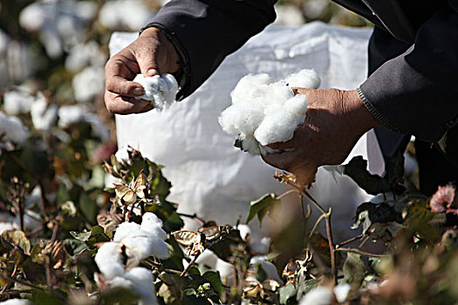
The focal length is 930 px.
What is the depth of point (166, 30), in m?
1.160
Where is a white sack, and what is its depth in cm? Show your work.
Location: (215, 150)
Edge pixels: (165, 173), (366, 50)
Size in pixels = √((366 − 165)² + (173 − 50)²) = 236 px
Real size ≈ 35.8 cm
Depth = focal length × real size / size in pixels = 930 × 35.8 / 236 = 141.1 cm
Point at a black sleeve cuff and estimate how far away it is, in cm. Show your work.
Location: (181, 61)
Edge pixels: (160, 23), (183, 98)
Size in pixels = √((183 − 160)² + (98 − 23)²) = 78 px
Real size ≈ 9.7 cm
Depth = focal length × real size / size in pixels = 930 × 9.7 / 78 = 115.7 cm
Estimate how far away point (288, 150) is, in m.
0.992
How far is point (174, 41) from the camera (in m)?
1.159
